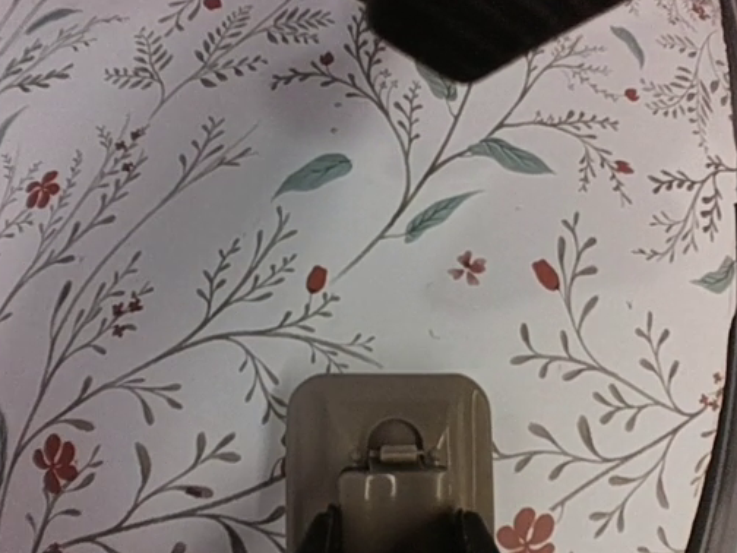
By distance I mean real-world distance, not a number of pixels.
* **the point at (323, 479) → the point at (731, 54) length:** 29.8 centimetres
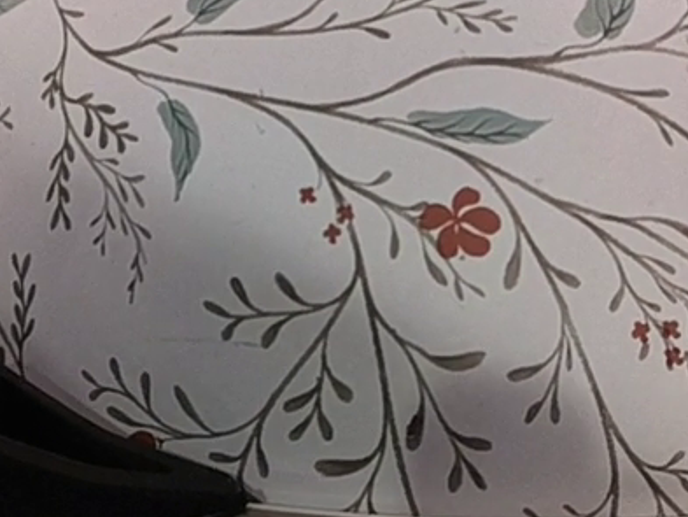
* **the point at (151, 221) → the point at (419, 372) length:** 7.4 centimetres
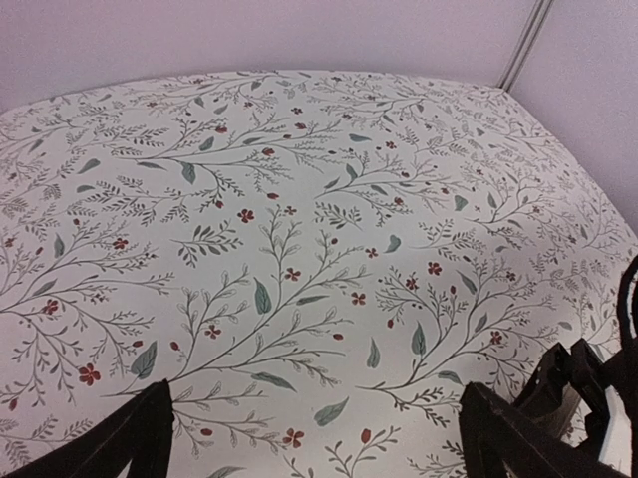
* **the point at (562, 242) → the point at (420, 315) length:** 29.0 centimetres
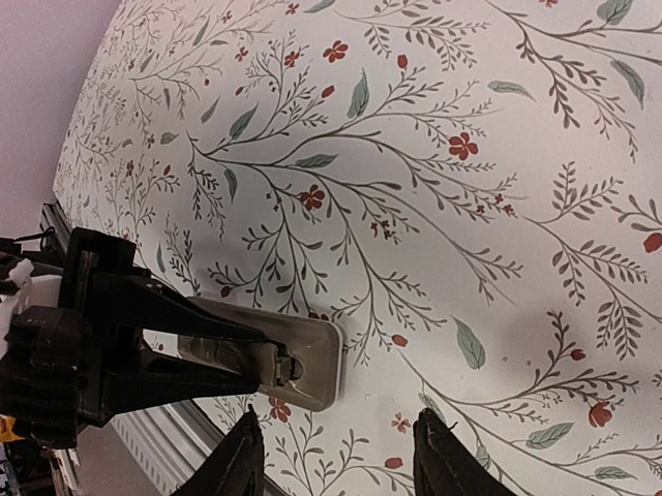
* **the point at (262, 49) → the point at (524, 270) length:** 23.2 centimetres
